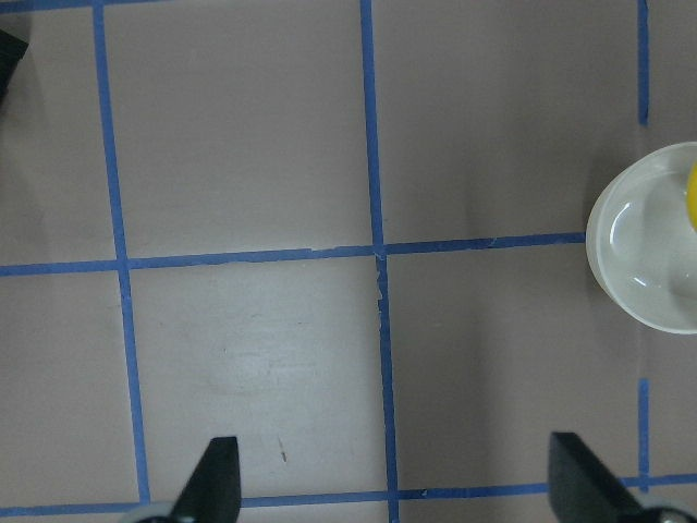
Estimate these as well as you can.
<question>In the end effector's frame, what displacement reaches the bowl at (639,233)?</question>
<answer>Right: 24.7 cm, up: 5.0 cm and forward: 30.8 cm</answer>
